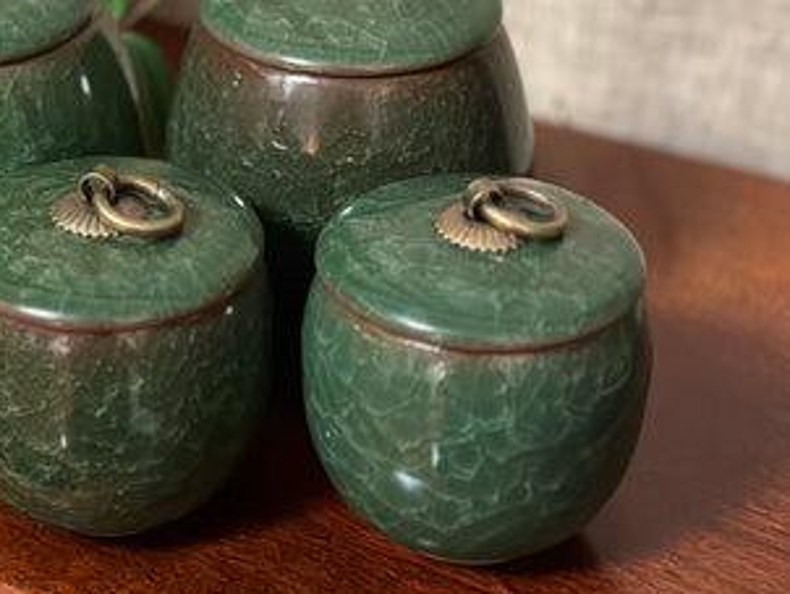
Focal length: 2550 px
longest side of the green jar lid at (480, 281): 7.6cm
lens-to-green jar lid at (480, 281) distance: 59.0cm
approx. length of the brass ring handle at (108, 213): 3.2cm
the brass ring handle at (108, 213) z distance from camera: 61.2cm
